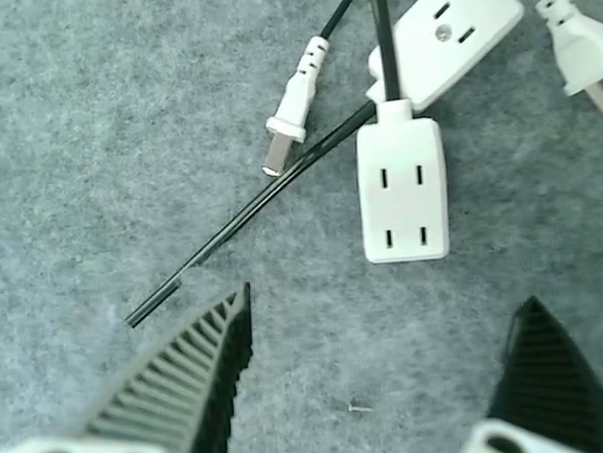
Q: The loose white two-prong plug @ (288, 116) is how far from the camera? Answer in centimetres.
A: 17.5 cm.
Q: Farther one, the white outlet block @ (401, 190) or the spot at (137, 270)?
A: The spot at (137, 270).
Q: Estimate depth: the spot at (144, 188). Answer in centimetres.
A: 19.5 cm.
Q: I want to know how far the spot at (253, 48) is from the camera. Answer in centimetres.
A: 19.0 cm.
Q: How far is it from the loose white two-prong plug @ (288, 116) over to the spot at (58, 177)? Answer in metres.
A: 0.102 m.
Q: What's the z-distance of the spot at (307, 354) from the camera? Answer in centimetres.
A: 19.2 cm.
